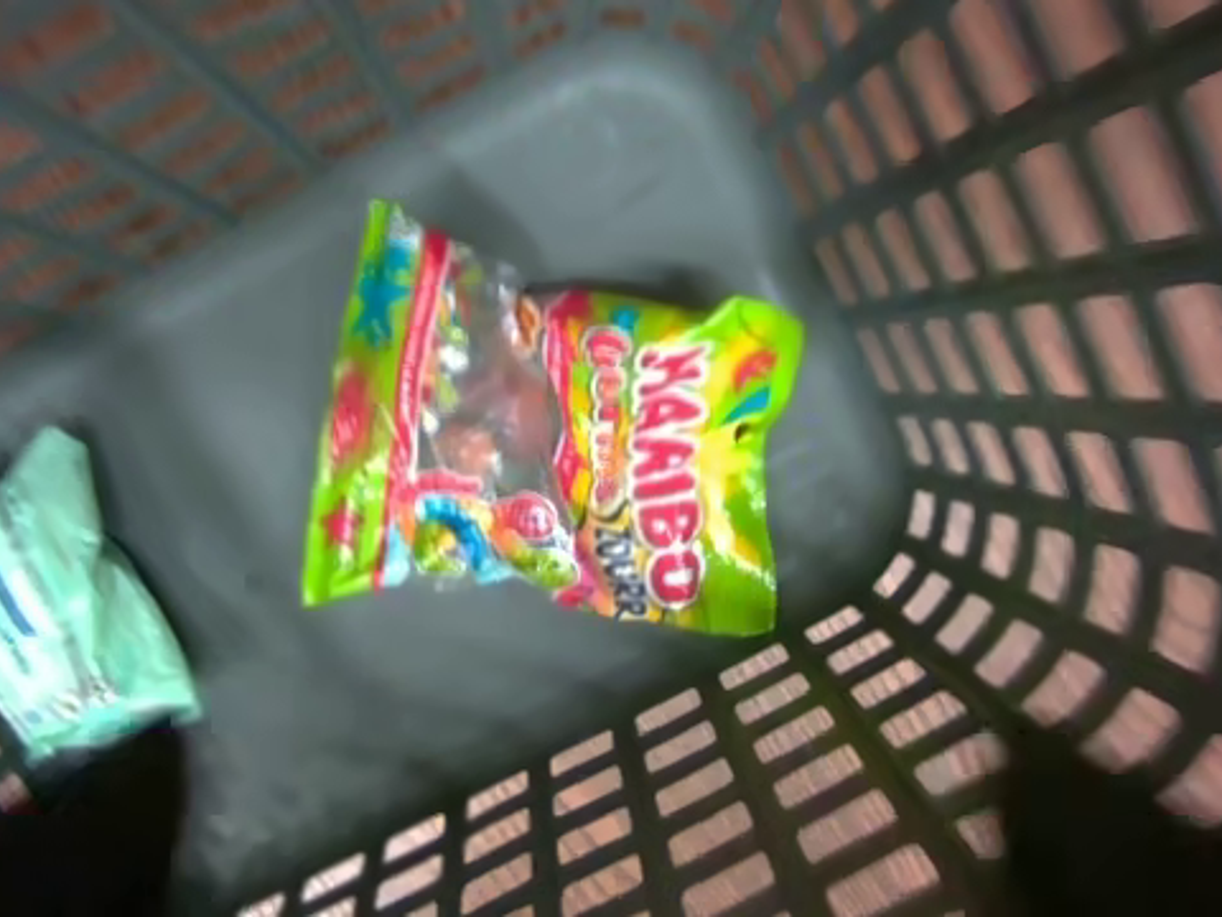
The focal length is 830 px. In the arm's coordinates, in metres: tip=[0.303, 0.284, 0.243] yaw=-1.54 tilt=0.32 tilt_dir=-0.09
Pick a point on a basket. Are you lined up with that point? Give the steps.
Basket: pixel (1088, 304)
Where the gripper would land: (554, 465)
Gap right in the picture ≈ 0.116 m
Gap up in the picture ≈ 0.056 m
Picture right, in the arm's axes = (cos(yaw), sin(yaw)) = (cos(-1.54), sin(-1.54)) = (0.031, -1.000)
Picture up, in the arm's axes = (-sin(yaw), cos(yaw)) = (1.000, 0.031)
Move = gap right · picture right + gap up · picture up = 0.116 · (0.031, -1.000) + 0.056 · (1.000, 0.031) = (0.060, -0.114) m
New position = tip + move = (0.303, 0.284) + (0.060, -0.114) = (0.363, 0.170) m
Distance to move = √(0.060² + (-0.114)²) = 0.129 m
Lined up (within 0.02 m)? 0.129 ≥ 0.02, so no
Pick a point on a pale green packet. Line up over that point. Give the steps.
Pale green packet: pixel (39, 599)
Where the gripper would land: (554, 465)
Gap right in the picture ≈ -0.178 m
Gap up in the picture ≈ -0.043 m
Picture right, in the arm's axes = (cos(yaw), sin(yaw)) = (cos(-1.54), sin(-1.54)) = (0.031, -1.000)
Picture up, in the arm's axes = (-sin(yaw), cos(yaw)) = (1.000, 0.031)
Move = gap right · picture right + gap up · picture up = -0.178 · (0.031, -1.000) + (-0.043) · (1.000, 0.031) = (-0.049, 0.177) m
New position = tip + move = (0.303, 0.284) + (-0.049, 0.177) = (0.254, 0.461) m
Distance to move = √((-0.049)² + 0.177²) = 0.184 m
Lined up to begin with (within 0.02 m)? 0.184 ≥ 0.02, so no
